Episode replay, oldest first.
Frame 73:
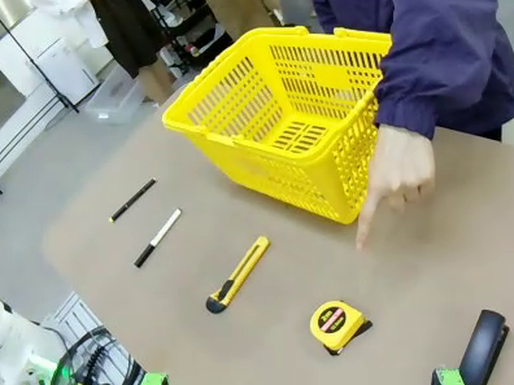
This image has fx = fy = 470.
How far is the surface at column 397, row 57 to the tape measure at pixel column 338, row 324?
About 34.0 cm.
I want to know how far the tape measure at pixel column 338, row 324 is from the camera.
About 57.9 cm.
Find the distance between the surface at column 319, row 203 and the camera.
About 67.7 cm.
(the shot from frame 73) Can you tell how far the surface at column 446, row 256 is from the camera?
About 59.2 cm.
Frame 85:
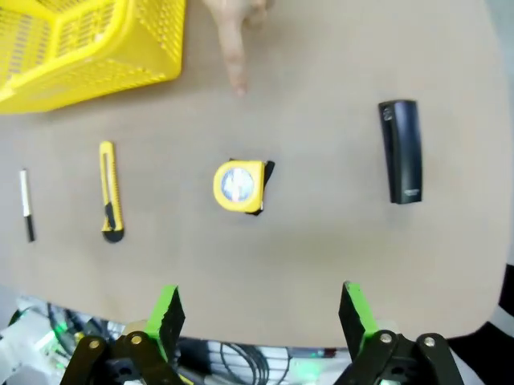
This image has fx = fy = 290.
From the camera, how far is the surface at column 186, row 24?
About 34.6 cm.
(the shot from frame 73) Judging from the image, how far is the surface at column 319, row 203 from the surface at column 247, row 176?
About 15.2 cm.
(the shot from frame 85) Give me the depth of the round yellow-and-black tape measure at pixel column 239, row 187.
About 33.5 cm.
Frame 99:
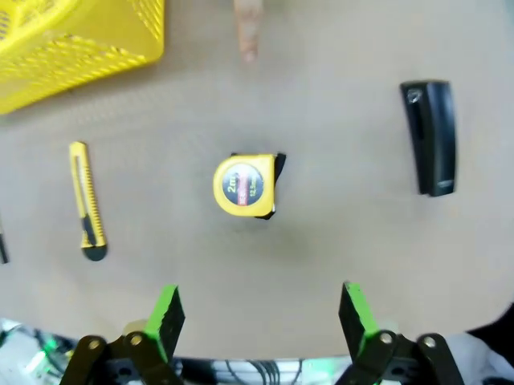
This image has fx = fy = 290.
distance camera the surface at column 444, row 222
About 28.3 cm.
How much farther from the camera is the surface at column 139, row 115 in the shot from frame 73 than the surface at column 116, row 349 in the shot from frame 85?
321.5 cm.
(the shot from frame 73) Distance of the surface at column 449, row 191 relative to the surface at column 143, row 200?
About 62.3 cm.
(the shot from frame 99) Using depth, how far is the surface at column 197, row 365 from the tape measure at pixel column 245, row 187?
About 41.5 cm.
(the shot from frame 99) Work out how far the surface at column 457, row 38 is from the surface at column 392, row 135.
About 15.8 cm.
